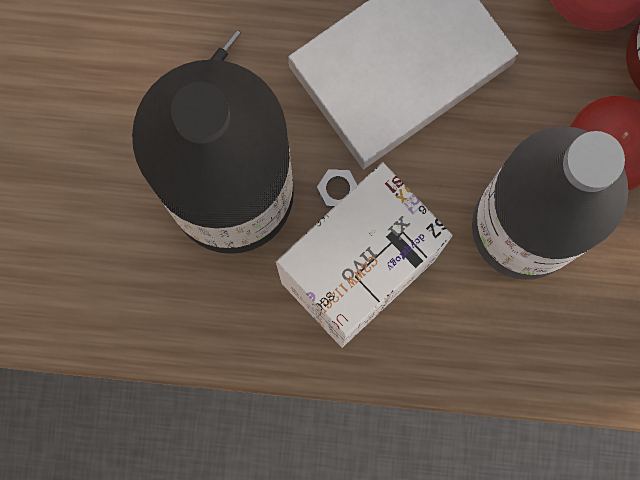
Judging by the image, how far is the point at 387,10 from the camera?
1.152m

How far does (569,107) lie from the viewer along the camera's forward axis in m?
1.181

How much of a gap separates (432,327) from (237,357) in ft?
0.453

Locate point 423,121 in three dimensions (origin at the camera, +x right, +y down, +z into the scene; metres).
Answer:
(0.071, -0.082, 1.148)

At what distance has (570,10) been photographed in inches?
44.87

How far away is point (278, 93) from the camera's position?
3.878 feet

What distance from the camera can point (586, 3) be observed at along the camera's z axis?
44.41 inches

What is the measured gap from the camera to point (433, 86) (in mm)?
1146

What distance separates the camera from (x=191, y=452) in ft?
6.253

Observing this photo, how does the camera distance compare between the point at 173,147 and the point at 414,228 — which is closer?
the point at 173,147

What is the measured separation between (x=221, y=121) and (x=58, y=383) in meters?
1.103

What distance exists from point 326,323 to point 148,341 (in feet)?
0.505

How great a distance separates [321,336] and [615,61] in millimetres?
287

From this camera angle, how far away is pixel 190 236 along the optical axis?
3.745 feet

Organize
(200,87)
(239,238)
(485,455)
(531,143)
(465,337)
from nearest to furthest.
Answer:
(200,87) < (531,143) < (239,238) < (465,337) < (485,455)

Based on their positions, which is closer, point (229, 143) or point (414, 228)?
point (229, 143)

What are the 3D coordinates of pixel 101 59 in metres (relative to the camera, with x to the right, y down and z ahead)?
(-0.156, -0.129, 1.185)
